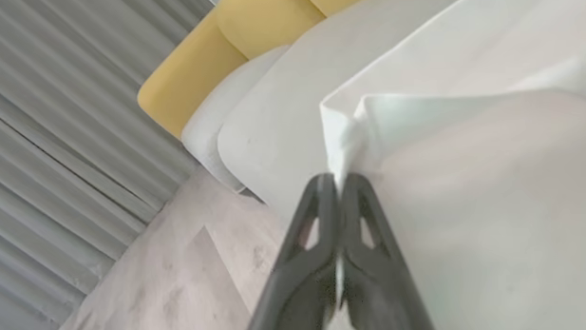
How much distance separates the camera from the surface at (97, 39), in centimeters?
approx. 329.5 cm
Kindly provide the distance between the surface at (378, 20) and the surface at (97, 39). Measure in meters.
approx. 2.966 m
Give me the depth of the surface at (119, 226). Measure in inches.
approx. 135.3 in
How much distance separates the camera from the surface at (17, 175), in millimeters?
approx. 3238 mm
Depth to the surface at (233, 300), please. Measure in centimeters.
approx. 142.9 cm
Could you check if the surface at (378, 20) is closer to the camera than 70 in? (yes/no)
yes
